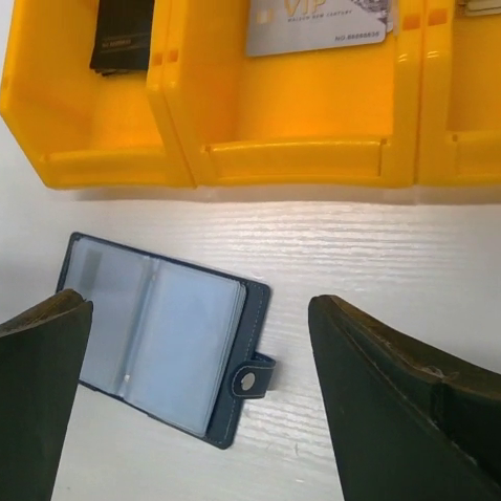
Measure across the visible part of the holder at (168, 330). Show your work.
Real span ≈ 10.0 cm
Edge pixels: (142, 411), (183, 262)
Span in the image = √((183 - 142)² + (411 - 262)²) = 155 px
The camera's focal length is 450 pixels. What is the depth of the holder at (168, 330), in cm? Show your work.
Depth = focal length · real span / span in the image = 450 · 10.0 / 155 = 29.0 cm
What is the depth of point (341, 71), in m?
0.266
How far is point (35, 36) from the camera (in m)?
0.294
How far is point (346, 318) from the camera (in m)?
0.116
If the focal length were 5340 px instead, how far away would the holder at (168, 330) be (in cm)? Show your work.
Depth = focal length · real span / span in the image = 5340 · 10.0 / 155 = 344.5 cm
